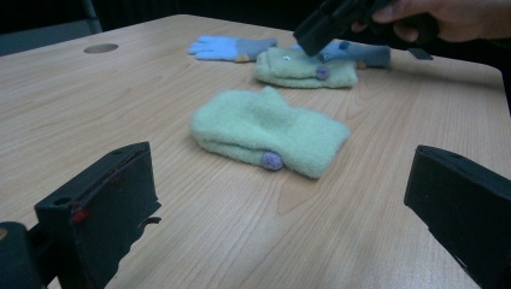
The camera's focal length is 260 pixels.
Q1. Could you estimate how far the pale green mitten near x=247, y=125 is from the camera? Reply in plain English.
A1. The distance between the lens and the pale green mitten near x=247, y=125 is 19.1 centimeters.

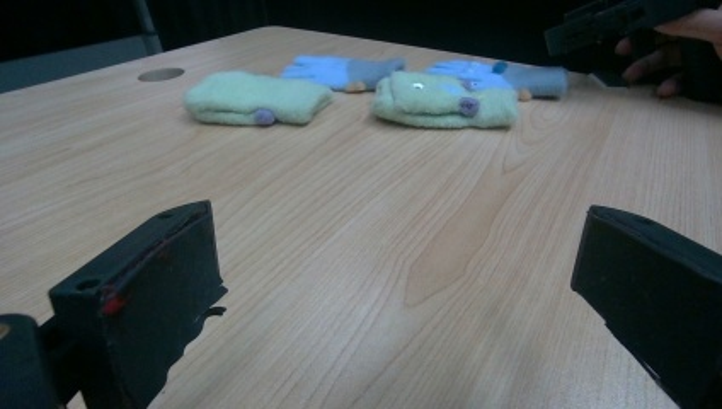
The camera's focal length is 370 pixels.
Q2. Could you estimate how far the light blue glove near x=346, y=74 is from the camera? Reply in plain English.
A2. The distance between the lens and the light blue glove near x=346, y=74 is 36.4 centimeters.

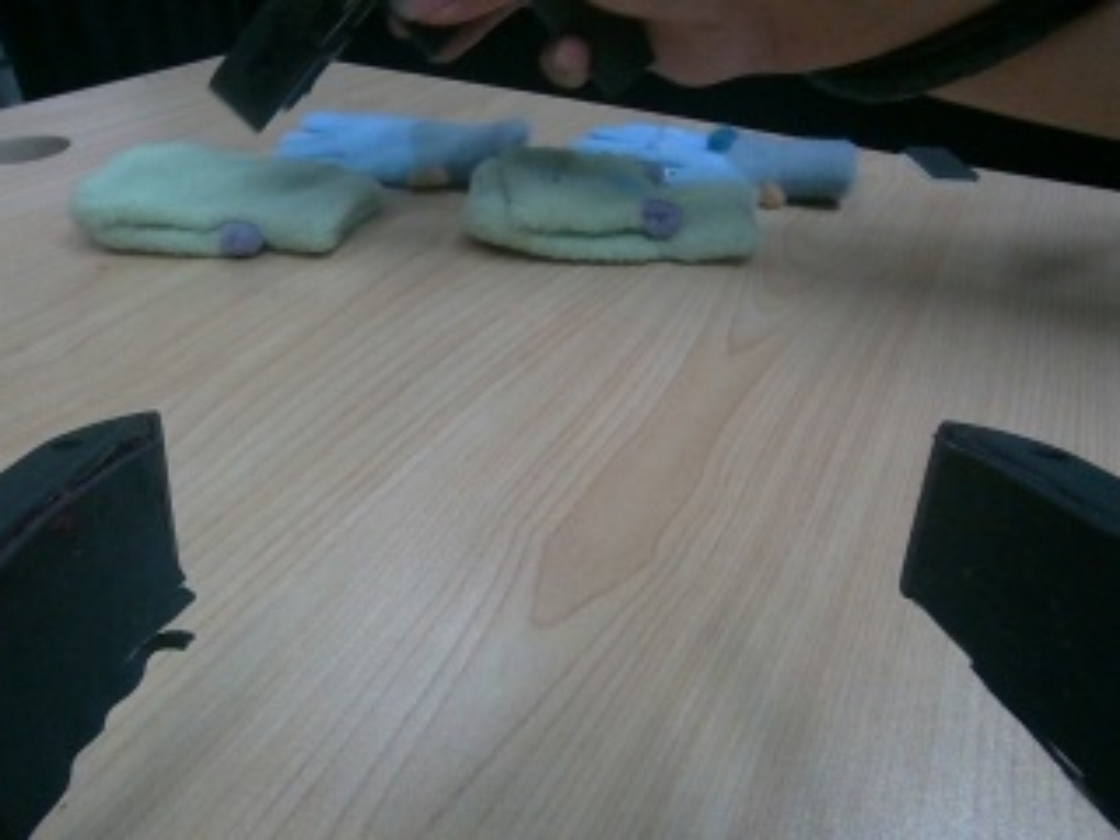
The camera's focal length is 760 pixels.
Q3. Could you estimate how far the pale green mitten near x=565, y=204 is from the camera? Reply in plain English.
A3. The distance between the lens and the pale green mitten near x=565, y=204 is 28.2 centimeters.

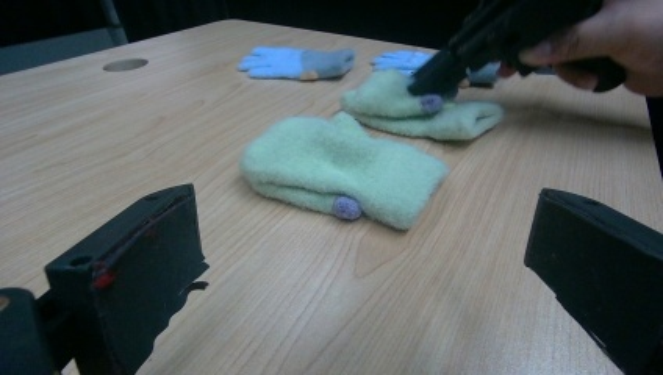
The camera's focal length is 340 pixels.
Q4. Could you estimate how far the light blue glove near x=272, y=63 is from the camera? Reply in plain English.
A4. The distance between the lens and the light blue glove near x=272, y=63 is 37.1 centimeters.

